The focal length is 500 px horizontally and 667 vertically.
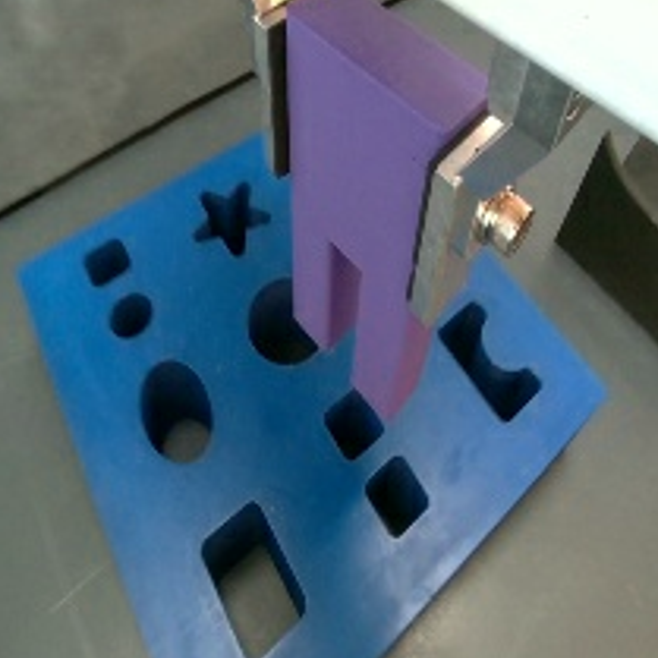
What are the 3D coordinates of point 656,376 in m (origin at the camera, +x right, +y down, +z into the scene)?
(0.214, 0.023, 0.321)

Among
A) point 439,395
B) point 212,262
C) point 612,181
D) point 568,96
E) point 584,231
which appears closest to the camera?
point 568,96

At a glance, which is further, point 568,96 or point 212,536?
point 212,536

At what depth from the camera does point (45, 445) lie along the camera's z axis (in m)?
0.279

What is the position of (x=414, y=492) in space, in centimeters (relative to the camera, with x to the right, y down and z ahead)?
(4.1, 5.9, 23.9)

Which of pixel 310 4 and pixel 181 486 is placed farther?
pixel 181 486

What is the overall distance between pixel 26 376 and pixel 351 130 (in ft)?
0.844

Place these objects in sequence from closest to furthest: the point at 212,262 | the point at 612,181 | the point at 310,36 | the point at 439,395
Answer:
1. the point at 310,36
2. the point at 439,395
3. the point at 212,262
4. the point at 612,181

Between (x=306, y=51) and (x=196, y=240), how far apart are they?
0.171 meters

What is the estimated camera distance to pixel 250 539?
0.818ft

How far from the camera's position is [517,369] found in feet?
0.846

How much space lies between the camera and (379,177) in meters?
0.133

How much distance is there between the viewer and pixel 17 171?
0.348m

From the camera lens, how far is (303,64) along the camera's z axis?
0.444 feet

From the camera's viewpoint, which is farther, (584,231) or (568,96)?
(584,231)

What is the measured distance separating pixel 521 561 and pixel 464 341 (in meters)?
0.096

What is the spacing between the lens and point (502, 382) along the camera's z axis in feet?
0.871

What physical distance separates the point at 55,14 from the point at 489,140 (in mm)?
365

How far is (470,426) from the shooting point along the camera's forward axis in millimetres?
242

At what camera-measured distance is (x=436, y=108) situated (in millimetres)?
114

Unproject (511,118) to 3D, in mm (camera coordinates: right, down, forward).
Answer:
(36, -31, 97)

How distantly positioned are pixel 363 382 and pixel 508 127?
0.348ft

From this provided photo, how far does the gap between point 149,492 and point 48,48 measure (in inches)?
10.76
